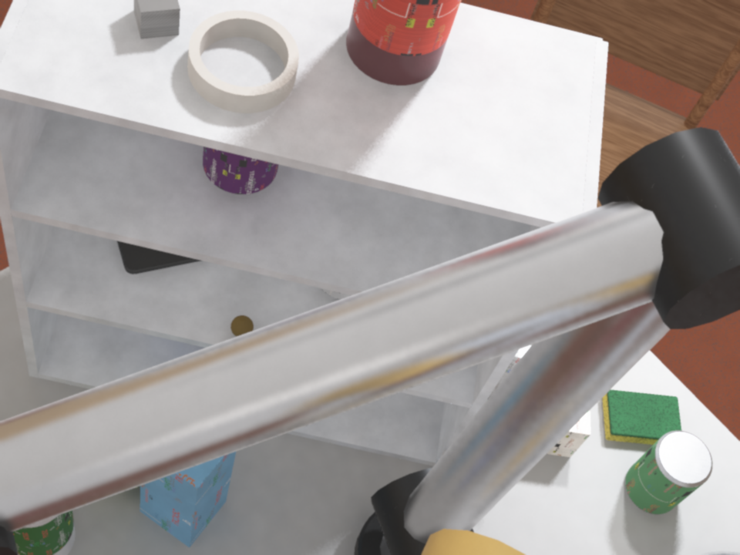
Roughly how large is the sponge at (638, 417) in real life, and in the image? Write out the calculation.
Physical span ≈ 10.4 cm
Edges: (603, 414), (680, 421)
Span in pixels = √((680 - 603)² + (421 - 414)²) = 77 px
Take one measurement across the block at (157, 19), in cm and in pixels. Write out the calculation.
Physical span ≈ 3.7 cm
Edges: (136, 19), (179, 19)
Span in pixels = 179 - 136 = 43 px
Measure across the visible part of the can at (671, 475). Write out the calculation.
Physical span ≈ 7.1 cm
Edges: (647, 451), (689, 494)
Span in pixels = √((689 - 647)² + (494 - 451)²) = 60 px
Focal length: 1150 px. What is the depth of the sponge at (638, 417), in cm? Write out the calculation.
Depth = focal length × physical span / span in pixels = 1150 × 10.4 / 77 = 155.3 cm
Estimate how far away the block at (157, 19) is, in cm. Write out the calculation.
Depth = focal length × physical span / span in pixels = 1150 × 3.7 / 43 = 99.0 cm
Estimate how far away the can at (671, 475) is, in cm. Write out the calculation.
Depth = focal length × physical span / span in pixels = 1150 × 7.1 / 60 = 136.1 cm
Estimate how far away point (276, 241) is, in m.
1.14
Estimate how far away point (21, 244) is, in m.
1.18
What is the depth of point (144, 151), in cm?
116.2
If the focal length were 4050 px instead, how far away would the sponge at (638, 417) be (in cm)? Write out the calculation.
Depth = focal length × physical span / span in pixels = 4050 × 10.4 / 77 = 547.0 cm
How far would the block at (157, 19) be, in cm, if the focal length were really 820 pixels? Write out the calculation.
Depth = focal length × physical span / span in pixels = 820 × 3.7 / 43 = 70.6 cm
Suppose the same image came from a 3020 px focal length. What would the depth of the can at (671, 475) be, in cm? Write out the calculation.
Depth = focal length × physical span / span in pixels = 3020 × 7.1 / 60 = 357.4 cm
